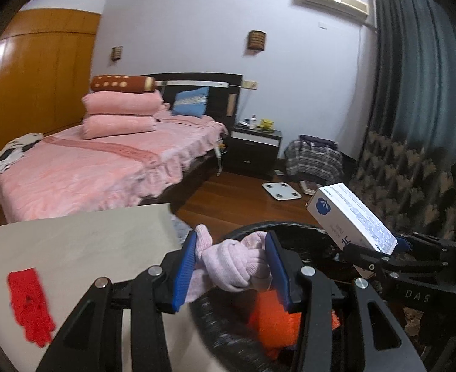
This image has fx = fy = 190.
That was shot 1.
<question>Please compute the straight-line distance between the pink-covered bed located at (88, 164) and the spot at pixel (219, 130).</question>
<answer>About 4.5 feet</answer>
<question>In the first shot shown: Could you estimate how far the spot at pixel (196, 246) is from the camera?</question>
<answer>About 0.4 feet</answer>
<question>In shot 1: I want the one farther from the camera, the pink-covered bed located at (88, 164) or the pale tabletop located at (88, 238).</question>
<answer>The pink-covered bed</answer>
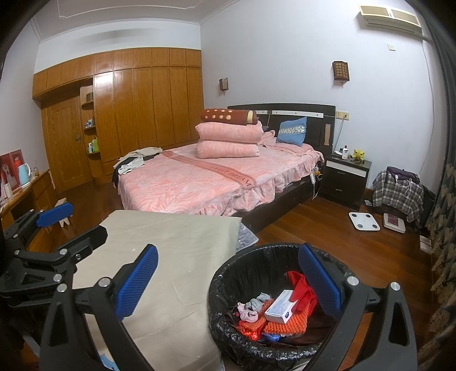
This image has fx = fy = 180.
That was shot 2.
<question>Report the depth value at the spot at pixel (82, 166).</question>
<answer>About 8.5 feet</answer>
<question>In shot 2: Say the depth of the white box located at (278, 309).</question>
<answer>About 1.2 feet</answer>
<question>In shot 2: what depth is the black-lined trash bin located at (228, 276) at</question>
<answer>About 1.3 feet</answer>
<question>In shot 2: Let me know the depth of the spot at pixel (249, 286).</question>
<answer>About 1.5 feet</answer>
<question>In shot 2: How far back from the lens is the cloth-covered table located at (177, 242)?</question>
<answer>About 1.7 feet</answer>
